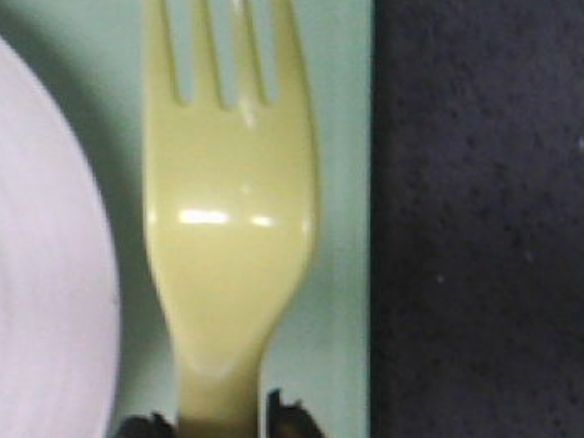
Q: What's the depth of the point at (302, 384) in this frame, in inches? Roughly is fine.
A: 10
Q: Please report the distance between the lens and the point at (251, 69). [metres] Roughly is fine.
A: 0.12
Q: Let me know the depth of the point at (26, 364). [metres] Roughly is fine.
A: 0.24
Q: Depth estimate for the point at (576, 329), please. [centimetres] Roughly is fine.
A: 25
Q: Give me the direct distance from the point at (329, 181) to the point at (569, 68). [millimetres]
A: 79
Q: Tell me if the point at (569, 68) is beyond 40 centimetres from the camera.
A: No
